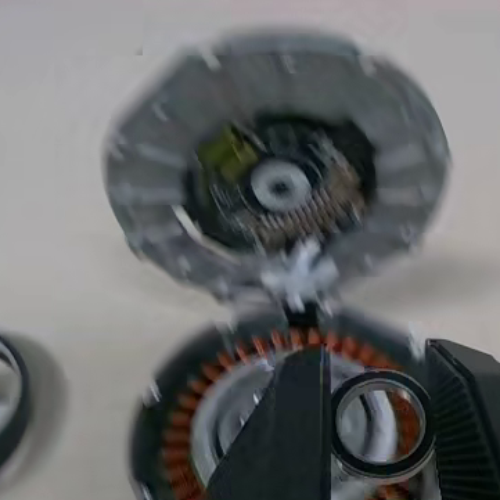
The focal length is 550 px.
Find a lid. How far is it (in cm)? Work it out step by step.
Position in the image: (279, 166)
Edge pixels: (129, 241), (419, 87)
Apparent size = sqrt((419 - 129)^2 + (241 - 87)^2) = 328 px
Actual size ≈ 8.9 cm
Depth = focal length * actual size / apparent size = 550 * 8.9 / 328 = 14.9 cm
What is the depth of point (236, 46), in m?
0.119
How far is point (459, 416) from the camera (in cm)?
7.7
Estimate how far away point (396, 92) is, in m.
0.131
